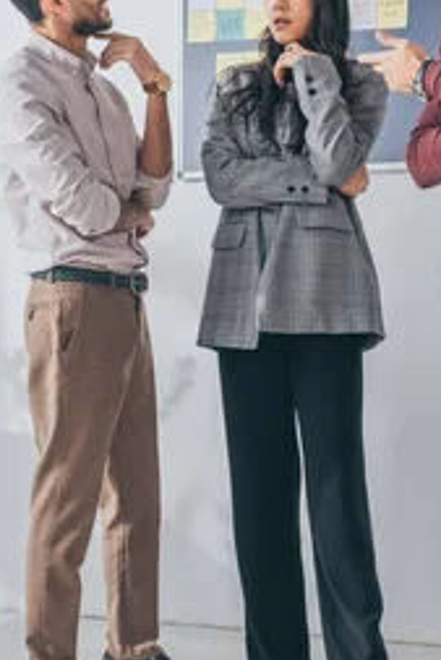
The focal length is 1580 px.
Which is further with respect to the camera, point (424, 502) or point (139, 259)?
point (424, 502)

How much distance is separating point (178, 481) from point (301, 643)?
3.08 feet

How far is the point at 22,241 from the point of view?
117 inches

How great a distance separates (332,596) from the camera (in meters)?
2.74

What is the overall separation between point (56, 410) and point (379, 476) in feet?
3.37

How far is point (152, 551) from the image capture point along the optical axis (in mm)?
3097

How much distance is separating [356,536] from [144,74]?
93 cm

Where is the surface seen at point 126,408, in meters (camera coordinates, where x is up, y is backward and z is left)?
(-0.15, -3.05, 0.18)

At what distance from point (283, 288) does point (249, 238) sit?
139 millimetres

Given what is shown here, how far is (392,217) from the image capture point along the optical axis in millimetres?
3595

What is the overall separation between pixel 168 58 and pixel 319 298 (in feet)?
4.30

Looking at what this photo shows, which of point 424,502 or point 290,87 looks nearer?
point 290,87

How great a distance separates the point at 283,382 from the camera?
9.28ft

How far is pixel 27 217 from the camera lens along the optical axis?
115 inches

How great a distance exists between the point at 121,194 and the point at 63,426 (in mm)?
456

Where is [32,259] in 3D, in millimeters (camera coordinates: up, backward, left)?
(169, -3949, 460)

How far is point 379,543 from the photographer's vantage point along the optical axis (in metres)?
3.62

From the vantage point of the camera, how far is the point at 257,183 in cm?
277

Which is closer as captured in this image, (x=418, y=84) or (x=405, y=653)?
(x=418, y=84)

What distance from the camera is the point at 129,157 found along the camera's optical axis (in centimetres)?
303

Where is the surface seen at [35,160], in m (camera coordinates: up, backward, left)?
(0.29, -2.81, 0.32)
